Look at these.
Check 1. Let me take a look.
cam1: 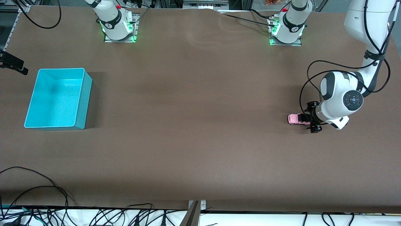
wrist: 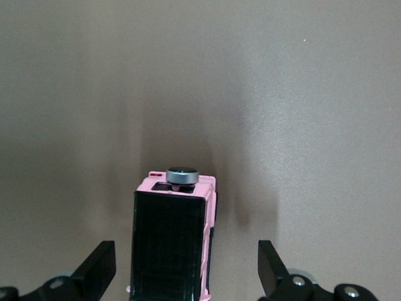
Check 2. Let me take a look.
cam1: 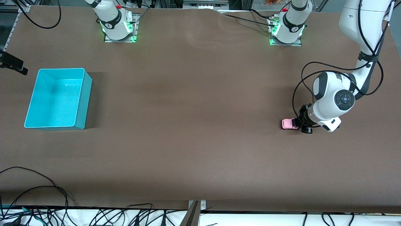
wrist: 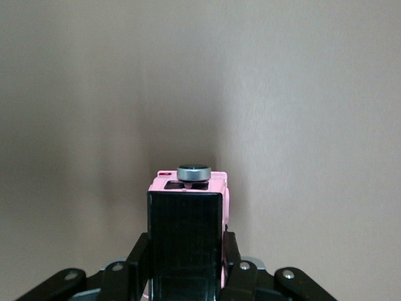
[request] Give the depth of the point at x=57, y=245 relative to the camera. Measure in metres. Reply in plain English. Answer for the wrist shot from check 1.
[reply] The camera sees the point at x=57, y=245 at a depth of 0.20 m.
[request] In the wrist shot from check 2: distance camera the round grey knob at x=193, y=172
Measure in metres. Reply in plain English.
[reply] Looking through the camera, the round grey knob at x=193, y=172 is about 0.14 m away.
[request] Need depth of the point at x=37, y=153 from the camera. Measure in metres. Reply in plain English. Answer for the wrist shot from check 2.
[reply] Looking through the camera, the point at x=37, y=153 is about 0.20 m away.
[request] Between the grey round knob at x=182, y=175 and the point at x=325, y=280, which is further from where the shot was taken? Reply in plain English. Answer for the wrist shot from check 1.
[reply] Seen from the camera, of the point at x=325, y=280 and the grey round knob at x=182, y=175 the further one is the point at x=325, y=280.
